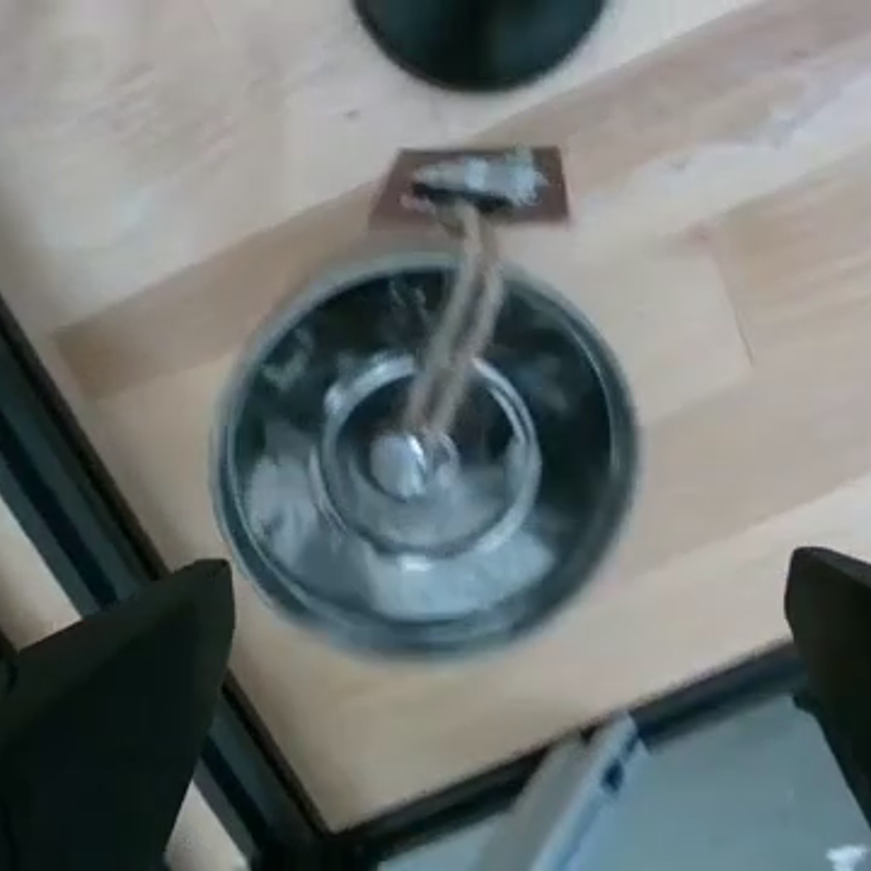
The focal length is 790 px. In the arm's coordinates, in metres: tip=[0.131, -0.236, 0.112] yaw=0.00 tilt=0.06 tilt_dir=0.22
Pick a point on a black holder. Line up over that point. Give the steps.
Black holder: pixel (465, 44)
Where the gripper would land: (481, 494)
Error right in the image ≈ 0.004 m
Error up in the image ≈ 0.084 m
Image right, in the arm's axes = (cos(yaw), sin(yaw)) = (cos(0.00), sin(0.00)) = (1.000, 0.000)
Image up, in the arm's axes = (-sin(yaw), cos(yaw)) = (0.000, 1.000)
Move = error right × image right + error up × image up = 0.004 × (1.000, 0.000) + 0.084 × (0.000, 1.000) = (0.004, 0.084) m
Target = tip + move = (0.131, -0.236) + (0.004, 0.084) = (0.135, -0.152) m
Length of the move = √(0.004² + 0.084²) = 0.084 m
Lined up already (within 0.02 m)? 0.084 ≥ 0.02, so no
